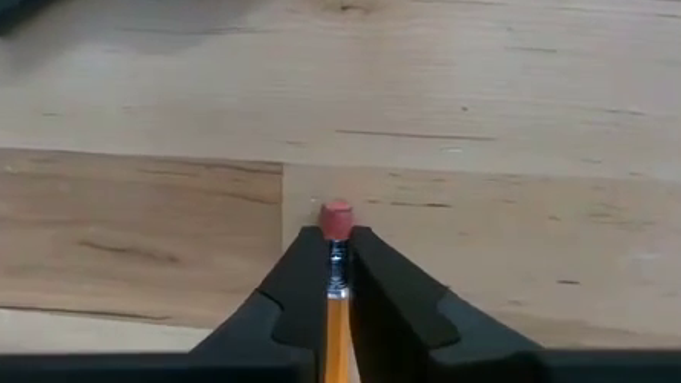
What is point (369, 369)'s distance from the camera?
8.5cm

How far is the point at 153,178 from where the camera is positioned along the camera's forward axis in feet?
0.36

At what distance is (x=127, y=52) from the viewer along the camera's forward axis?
10.0cm

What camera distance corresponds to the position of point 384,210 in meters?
0.11

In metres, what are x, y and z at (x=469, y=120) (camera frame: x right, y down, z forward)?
(0.026, -0.015, 0.102)

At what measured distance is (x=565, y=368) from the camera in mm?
37

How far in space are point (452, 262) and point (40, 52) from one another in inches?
3.97

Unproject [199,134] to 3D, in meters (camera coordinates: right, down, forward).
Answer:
(-0.031, -0.012, 0.105)

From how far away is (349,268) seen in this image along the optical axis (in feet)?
0.32

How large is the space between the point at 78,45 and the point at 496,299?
4.20 inches

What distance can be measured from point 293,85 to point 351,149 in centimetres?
1.8

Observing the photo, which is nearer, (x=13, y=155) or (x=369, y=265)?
(x=369, y=265)

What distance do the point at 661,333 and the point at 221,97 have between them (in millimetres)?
108

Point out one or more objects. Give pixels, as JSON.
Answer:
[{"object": "pencil", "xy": [335, 320]}]

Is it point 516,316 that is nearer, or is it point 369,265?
point 369,265

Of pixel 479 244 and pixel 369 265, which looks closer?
pixel 369 265

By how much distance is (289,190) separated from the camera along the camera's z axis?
0.11 m

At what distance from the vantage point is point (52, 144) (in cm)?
10.7
